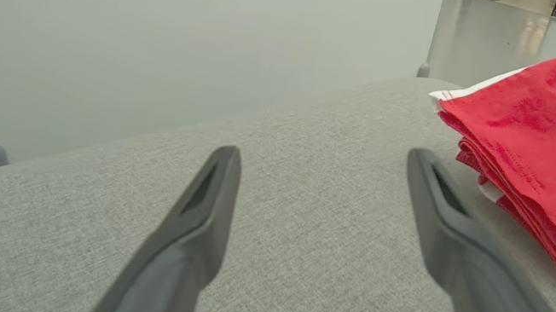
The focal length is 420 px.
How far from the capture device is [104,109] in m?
0.64

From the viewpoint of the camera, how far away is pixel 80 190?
29.7cm

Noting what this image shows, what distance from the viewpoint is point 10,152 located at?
23.38 inches

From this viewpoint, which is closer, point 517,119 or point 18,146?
point 517,119

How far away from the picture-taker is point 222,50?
2.335 feet

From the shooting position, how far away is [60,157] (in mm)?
352

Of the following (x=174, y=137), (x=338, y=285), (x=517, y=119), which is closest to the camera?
(x=338, y=285)

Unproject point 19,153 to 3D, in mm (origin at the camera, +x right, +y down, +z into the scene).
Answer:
(-358, -5, 599)

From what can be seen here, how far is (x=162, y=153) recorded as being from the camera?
35.6 centimetres

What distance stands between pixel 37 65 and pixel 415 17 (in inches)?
31.21

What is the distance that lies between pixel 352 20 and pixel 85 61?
518mm

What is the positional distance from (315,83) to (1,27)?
549 mm

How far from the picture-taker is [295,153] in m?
0.36

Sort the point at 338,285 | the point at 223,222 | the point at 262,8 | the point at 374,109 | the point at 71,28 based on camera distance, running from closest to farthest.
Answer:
the point at 223,222, the point at 338,285, the point at 374,109, the point at 71,28, the point at 262,8

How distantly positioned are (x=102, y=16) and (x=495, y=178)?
1.752ft

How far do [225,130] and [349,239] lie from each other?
0.18 metres

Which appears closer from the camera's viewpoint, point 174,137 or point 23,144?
point 174,137

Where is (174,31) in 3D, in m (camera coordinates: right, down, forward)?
(-0.158, -0.192, 0.647)

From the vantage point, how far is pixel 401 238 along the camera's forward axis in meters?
0.27

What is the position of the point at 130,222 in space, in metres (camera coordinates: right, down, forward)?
(-0.091, 0.041, 0.267)

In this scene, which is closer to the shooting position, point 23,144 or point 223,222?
point 223,222

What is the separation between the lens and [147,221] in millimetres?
269

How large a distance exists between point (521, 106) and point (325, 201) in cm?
17.0
